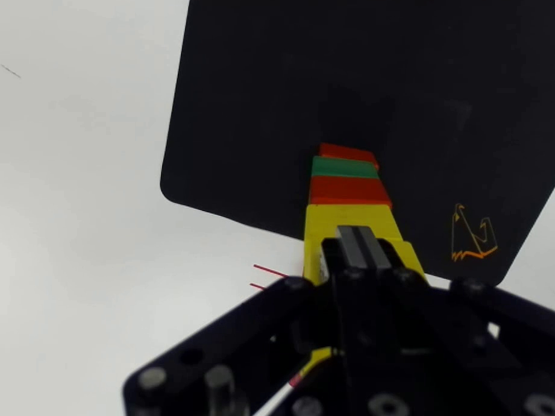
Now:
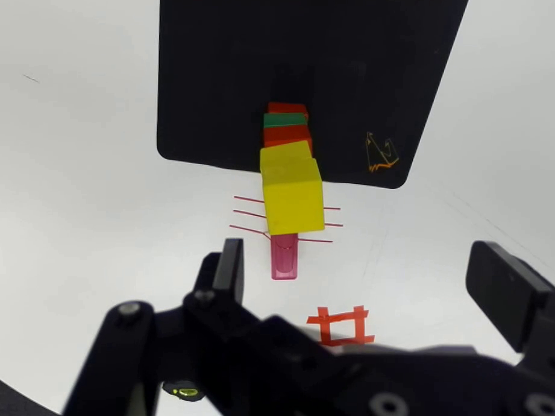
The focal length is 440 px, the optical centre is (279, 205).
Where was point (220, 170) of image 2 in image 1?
[241, 228]
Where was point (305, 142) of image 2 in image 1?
[382, 206]
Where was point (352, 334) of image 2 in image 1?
out of view
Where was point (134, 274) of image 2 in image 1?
[107, 348]
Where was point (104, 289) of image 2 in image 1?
[66, 362]
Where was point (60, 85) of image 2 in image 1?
[46, 85]
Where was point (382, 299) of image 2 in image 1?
out of view
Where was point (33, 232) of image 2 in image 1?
out of view
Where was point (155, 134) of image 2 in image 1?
[160, 167]
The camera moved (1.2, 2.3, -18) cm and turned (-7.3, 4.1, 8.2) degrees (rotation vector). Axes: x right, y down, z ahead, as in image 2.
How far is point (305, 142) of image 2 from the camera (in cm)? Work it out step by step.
Same point in image 1: (382, 206)
Lens distortion: small
Without the rotation = (382, 206) rotated by (7.3, -4.1, -8.2) degrees = (345, 138)
Disparity in x = 345 - 305 = 40 px
Pixels from centre = 345 - 279 = 66 px
Depth = (focal length * move right - pixels from centre * move ahead) / disparity = (440 * 1.2 - 66 * (-18)) / 40 = (528 - (-1188)) / 40 = 1716 / 40 = 42.9 cm
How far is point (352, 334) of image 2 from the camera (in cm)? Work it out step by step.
Same point in image 1: out of view, so can't triangulate
Depth ≈ 78.3 cm
